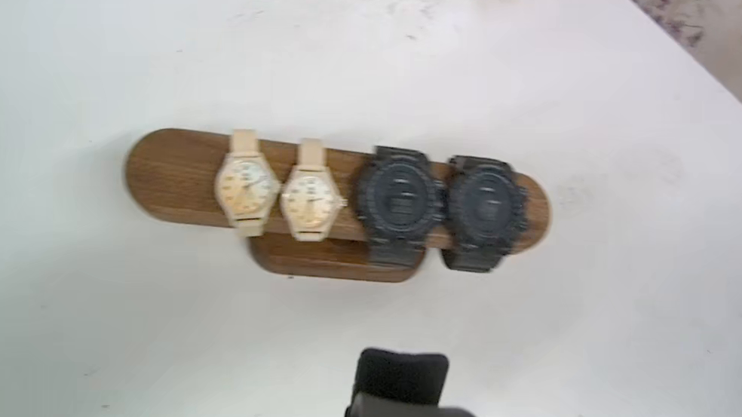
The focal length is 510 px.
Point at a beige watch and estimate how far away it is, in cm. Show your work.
Position in the image: (311, 200)
Opposite edges: (280, 203), (333, 181)
Size in the image = √((333 - 280)² + (203 - 181)²) = 57 px
Actual size ≈ 3.2 cm
Distance from the camera = focal length × actual size / size in the image = 510 × 3.2 / 57 = 28.6 cm
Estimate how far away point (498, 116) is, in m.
0.475
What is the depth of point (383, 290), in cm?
36.8
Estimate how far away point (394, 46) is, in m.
0.491
